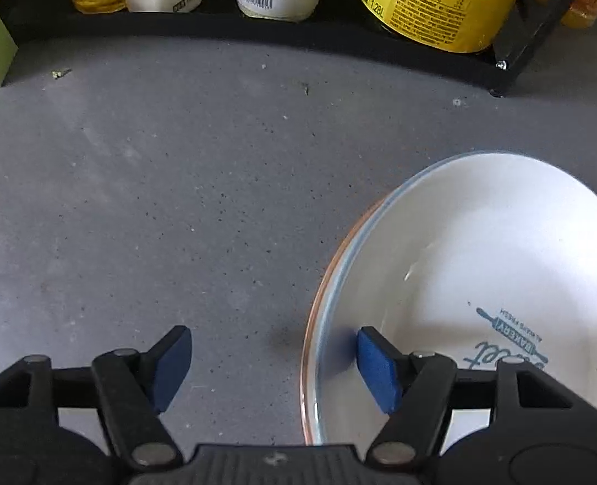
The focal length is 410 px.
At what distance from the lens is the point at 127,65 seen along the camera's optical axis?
0.745 ft

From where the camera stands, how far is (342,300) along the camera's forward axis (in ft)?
0.522

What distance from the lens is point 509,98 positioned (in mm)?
259

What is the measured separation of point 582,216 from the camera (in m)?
0.192

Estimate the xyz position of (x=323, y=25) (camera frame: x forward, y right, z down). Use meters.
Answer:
(0.224, 0.017, -0.131)

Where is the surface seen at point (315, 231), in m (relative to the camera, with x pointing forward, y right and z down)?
(0.211, 0.008, -0.006)

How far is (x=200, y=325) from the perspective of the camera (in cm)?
19.1

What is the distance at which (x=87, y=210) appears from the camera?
0.652 feet

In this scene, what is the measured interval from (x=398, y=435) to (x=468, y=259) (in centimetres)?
15.6

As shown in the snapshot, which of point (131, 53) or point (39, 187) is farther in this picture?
point (131, 53)

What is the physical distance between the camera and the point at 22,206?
0.637 ft

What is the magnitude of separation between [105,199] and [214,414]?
125 mm

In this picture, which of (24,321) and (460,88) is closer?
(24,321)

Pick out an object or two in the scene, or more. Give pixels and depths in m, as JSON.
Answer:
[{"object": "grey bench", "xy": [114, 211], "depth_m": 0.201}, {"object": "slightly larger plate", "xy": [316, 310], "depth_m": 0.164}]

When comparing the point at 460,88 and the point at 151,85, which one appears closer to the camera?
the point at 151,85

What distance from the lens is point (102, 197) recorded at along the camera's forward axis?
0.202 metres

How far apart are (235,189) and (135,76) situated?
0.101 m

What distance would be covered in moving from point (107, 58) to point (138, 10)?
3.7 centimetres
